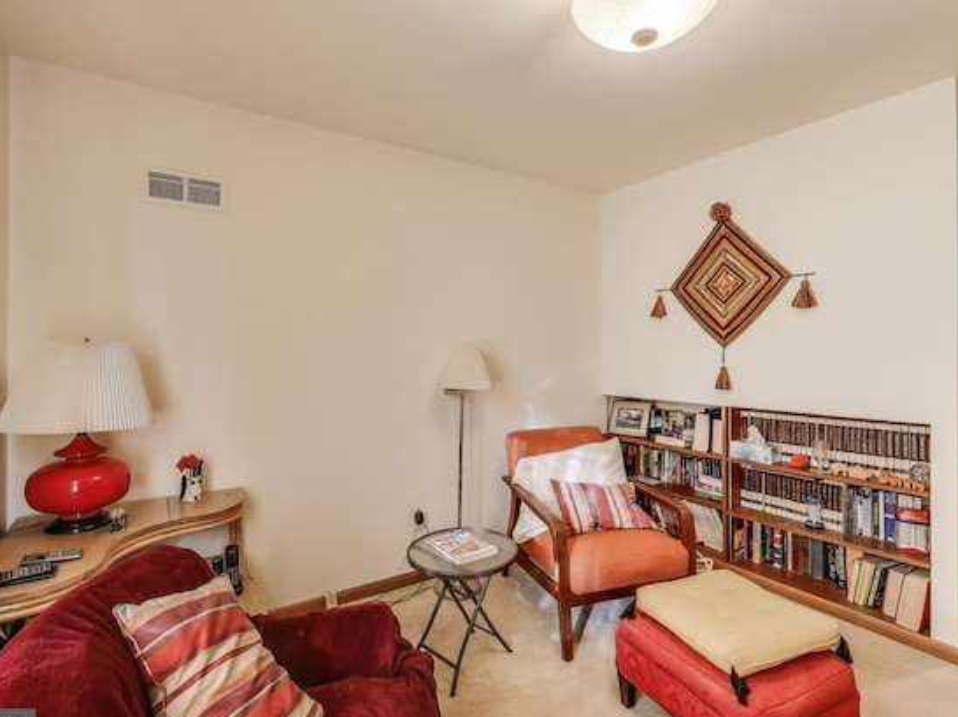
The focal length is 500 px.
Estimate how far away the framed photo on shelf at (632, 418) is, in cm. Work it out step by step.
Edge pixels: (610, 418), (649, 418)
True size ≈ 28.3 cm
Size in pixels = 649 - 610 = 39 px
Depth = focal length × true size / size in pixels = 500 × 28.3 / 39 = 362.8 cm
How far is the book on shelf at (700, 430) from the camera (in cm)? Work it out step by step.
Edge pixels: (703, 413), (700, 451)
True size ≈ 24.1 cm
Size in pixels = √((703 - 700)² + (451 - 413)²) = 38 px
Depth = focal length × true size / size in pixels = 500 × 24.1 / 38 = 317.1 cm
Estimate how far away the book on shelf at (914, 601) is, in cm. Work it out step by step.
Edge pixels: (916, 570), (910, 631)
True size ≈ 27.7 cm
Size in pixels = √((916 - 910)² + (631 - 570)²) = 61 px
Depth = focal length × true size / size in pixels = 500 × 27.7 / 61 = 227.0 cm
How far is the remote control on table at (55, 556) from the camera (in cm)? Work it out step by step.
Edge pixels: (20, 561), (83, 553)
True size ≈ 20.4 cm
Size in pixels = √((83 - 20)² + (561 - 553)²) = 64 px
Depth = focal length × true size / size in pixels = 500 × 20.4 / 64 = 159.4 cm
